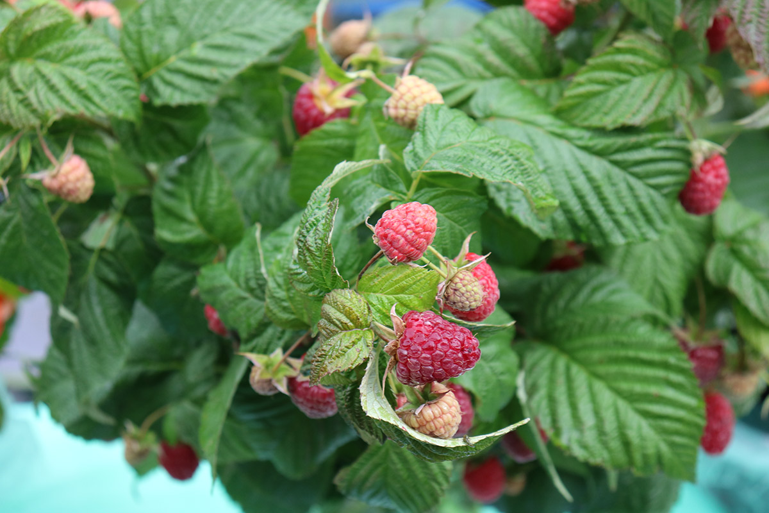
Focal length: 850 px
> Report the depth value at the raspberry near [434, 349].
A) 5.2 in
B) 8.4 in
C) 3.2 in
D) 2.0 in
B)
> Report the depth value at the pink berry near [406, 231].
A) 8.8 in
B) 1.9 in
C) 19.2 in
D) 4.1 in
A)
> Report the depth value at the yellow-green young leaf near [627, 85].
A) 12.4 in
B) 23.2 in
A)
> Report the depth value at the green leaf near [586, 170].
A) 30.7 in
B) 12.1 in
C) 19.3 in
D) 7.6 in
B)
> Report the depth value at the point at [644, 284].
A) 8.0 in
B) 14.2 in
B)
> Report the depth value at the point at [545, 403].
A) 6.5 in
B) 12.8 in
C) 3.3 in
B)
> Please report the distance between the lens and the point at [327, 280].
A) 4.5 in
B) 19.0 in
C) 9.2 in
C)
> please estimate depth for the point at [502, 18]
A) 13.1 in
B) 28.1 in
A)
